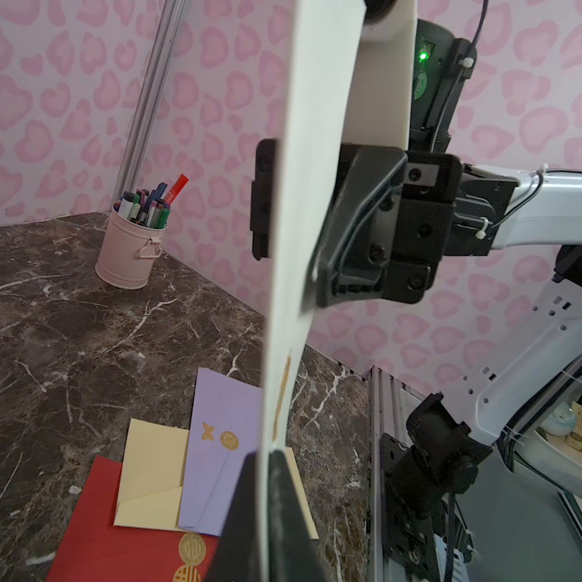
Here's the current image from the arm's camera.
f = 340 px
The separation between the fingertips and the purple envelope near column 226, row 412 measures 397 mm.
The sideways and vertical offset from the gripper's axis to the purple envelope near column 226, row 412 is 52 mm to the left and 279 mm down.
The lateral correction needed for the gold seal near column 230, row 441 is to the left.
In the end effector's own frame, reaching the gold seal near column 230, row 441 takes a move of 44 mm to the left, 281 mm down and 235 mm forward.
